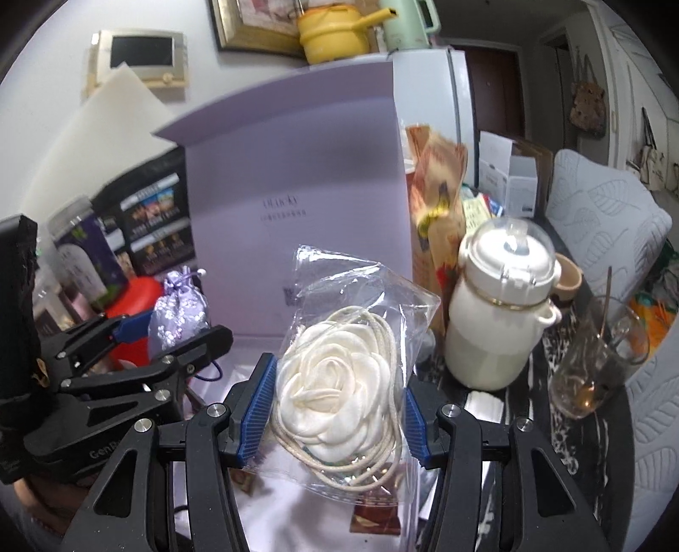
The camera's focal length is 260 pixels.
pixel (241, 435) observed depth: 67mm
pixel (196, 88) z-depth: 401mm
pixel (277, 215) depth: 230mm
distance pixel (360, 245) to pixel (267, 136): 136mm
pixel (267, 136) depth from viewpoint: 209mm
